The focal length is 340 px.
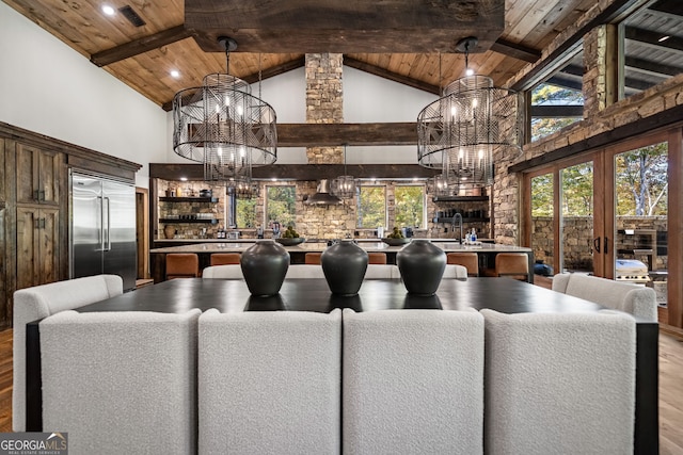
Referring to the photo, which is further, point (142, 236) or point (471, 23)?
point (142, 236)

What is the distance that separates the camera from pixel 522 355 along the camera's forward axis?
1.08 meters

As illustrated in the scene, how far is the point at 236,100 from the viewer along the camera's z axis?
8.51 ft

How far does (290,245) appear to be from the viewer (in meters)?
4.72

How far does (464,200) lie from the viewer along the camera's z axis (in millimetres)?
7941

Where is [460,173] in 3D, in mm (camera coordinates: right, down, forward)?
(1141, -522, 3217)

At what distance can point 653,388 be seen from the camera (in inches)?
44.1

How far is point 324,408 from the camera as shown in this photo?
3.59 feet

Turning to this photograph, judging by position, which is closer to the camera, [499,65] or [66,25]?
[66,25]

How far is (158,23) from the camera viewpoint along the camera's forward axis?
511 cm

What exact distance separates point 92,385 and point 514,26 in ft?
20.5

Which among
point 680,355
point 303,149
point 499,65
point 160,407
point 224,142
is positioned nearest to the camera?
point 160,407

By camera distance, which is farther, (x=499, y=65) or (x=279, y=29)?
(x=499, y=65)

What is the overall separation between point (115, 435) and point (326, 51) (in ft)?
6.27

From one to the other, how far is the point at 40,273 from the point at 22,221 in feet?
2.22

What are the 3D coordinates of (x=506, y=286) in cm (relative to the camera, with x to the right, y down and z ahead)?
(105, 37, 213)

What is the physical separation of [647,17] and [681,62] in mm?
903

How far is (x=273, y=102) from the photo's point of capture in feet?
26.8

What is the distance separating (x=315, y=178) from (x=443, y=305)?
6103 mm

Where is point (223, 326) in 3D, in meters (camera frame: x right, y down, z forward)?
(-0.39, 0.33, 1.10)

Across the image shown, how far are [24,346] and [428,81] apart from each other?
8270mm

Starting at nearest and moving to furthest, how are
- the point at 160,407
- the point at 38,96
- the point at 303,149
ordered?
the point at 160,407, the point at 38,96, the point at 303,149

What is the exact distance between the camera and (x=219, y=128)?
2469 millimetres
